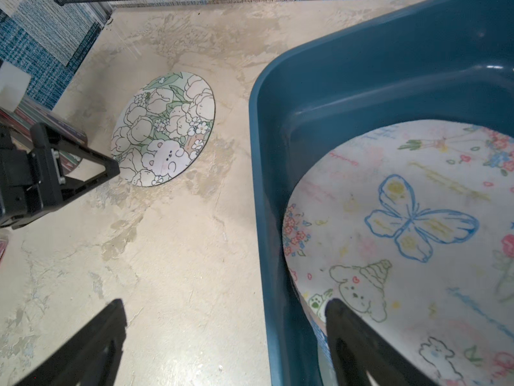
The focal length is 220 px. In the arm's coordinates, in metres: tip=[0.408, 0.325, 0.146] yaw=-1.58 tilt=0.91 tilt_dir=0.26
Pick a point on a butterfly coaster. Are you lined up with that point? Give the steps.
Butterfly coaster: at (421, 217)
Where the gripper would land if it went straight down: (269, 302)
Gap right in the picture ~ 0.118 m
Gap up in the picture ~ 0.056 m
Picture right, in the arm's axes = (cos(yaw), sin(yaw)) = (cos(-1.58), sin(-1.58)) = (-0.009, -1.000)
Picture up, in the arm's axes = (-sin(yaw), cos(yaw)) = (1.000, -0.009)
Move = gap right * picture right + gap up * picture up = 0.118 * (-0.009, -1.000) + 0.056 * (1.000, -0.009) = (0.055, -0.119) m
Goal = tip + move = (0.408, 0.325) + (0.055, -0.119) = (0.463, 0.206) m
Distance to move = sqrt(0.055**2 + (-0.119)**2) = 0.131 m
Lined up (within 0.02 m)? 0.131 >= 0.02, so no
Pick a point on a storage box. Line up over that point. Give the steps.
Storage box: at (355, 67)
Where the gripper would land if it went straight down: (269, 302)
Gap right in the picture ~ 0.103 m
Gap up in the picture ~ 0.198 m
Picture right, in the arm's axes = (cos(yaw), sin(yaw)) = (cos(-1.58), sin(-1.58)) = (-0.009, -1.000)
Picture up, in the arm's axes = (-sin(yaw), cos(yaw)) = (1.000, -0.009)
Move = gap right * picture right + gap up * picture up = 0.103 * (-0.009, -1.000) + 0.198 * (1.000, -0.009) = (0.197, -0.105) m
Goal = tip + move = (0.408, 0.325) + (0.197, -0.105) = (0.605, 0.220) m
Distance to move = sqrt(0.197**2 + (-0.105)**2) = 0.223 m
Lined up before the move (within 0.02 m)? 0.223 >= 0.02, so no
